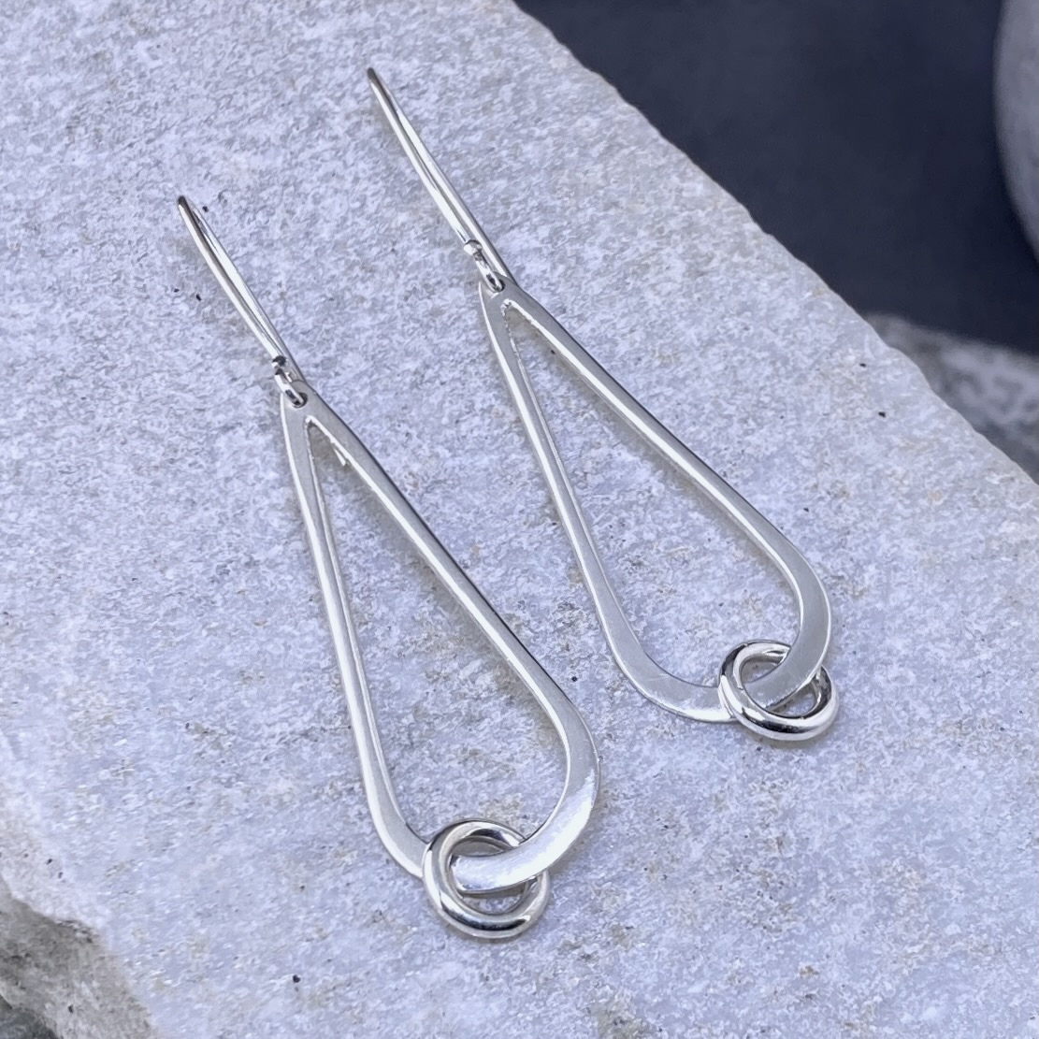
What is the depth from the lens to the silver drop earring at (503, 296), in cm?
9.5
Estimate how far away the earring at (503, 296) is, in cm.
9.5
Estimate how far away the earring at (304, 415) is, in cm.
9.1
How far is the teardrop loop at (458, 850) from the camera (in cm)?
9.1
